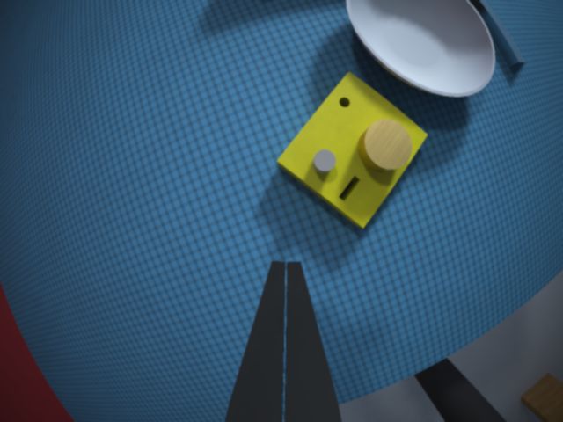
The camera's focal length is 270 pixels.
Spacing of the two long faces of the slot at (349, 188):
5 millimeters
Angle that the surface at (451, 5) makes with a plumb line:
35 degrees
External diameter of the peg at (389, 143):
36 millimeters
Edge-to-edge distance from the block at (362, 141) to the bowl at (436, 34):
21 millimeters
